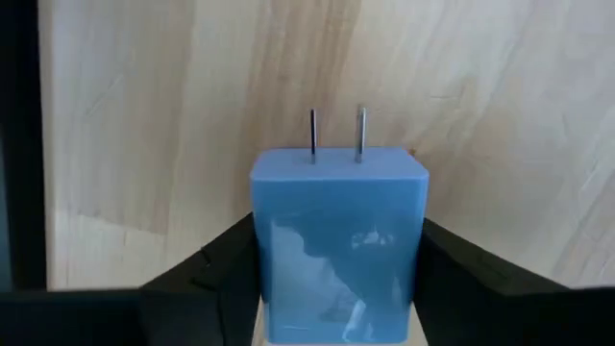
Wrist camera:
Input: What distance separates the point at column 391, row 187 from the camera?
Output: 7.7 cm
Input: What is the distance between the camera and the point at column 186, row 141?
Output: 9.6 cm
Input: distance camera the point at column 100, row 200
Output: 10.4 cm
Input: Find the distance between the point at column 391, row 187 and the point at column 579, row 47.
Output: 6.8 cm
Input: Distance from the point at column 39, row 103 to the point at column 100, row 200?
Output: 3.4 cm
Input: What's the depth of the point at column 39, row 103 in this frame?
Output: 9.3 cm
